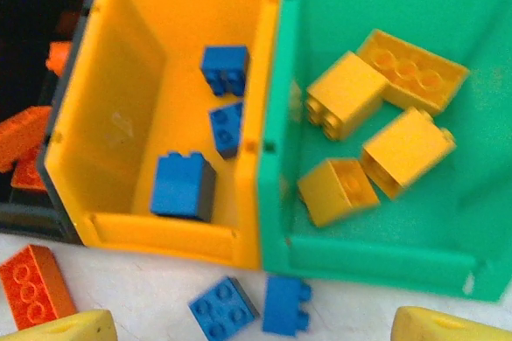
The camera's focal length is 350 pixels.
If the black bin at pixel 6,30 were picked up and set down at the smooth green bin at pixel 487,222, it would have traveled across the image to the right.
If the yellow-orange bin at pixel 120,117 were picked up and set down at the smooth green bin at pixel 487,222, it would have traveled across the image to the right.
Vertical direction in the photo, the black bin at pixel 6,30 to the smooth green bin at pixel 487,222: down.
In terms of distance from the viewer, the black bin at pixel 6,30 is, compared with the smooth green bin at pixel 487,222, farther.
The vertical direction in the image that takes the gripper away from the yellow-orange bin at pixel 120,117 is down.
